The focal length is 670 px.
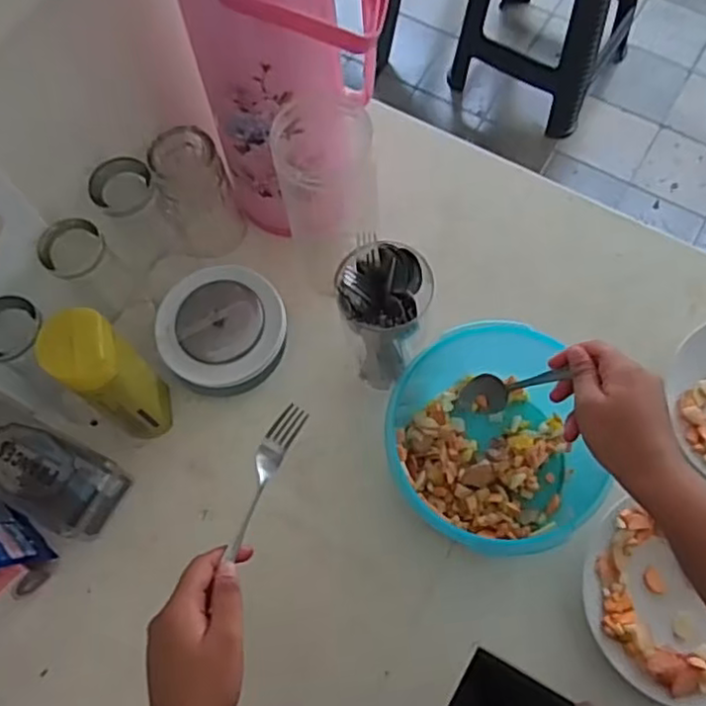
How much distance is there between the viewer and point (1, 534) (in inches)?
24.10

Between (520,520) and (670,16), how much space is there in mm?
1701

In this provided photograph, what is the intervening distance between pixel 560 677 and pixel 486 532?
0.150 m

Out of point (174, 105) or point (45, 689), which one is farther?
point (174, 105)

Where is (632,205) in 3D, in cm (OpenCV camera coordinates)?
(68.3, -35.2, 164.3)

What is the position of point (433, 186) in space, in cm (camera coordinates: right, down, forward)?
(9.4, -18.7, 78.7)

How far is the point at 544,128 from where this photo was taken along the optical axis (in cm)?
169.8

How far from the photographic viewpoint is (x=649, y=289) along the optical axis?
28.81 inches

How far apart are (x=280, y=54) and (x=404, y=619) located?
511 mm

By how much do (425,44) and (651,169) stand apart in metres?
0.756

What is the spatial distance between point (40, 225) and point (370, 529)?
0.406 m

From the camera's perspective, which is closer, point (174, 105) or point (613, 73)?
point (174, 105)

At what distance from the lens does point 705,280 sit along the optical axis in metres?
0.737

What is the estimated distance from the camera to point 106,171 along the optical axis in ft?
2.014

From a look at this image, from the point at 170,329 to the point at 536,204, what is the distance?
429mm

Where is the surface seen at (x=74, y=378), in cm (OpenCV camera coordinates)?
(-22.0, 2.3, 54.3)

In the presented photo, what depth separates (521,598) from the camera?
24.33 inches

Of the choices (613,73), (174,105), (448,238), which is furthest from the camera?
(613,73)

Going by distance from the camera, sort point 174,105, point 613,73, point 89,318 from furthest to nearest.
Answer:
point 613,73 > point 174,105 > point 89,318

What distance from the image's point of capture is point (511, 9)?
6.166ft

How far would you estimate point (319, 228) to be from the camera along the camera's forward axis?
706 millimetres

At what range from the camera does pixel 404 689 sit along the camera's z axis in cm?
59.1
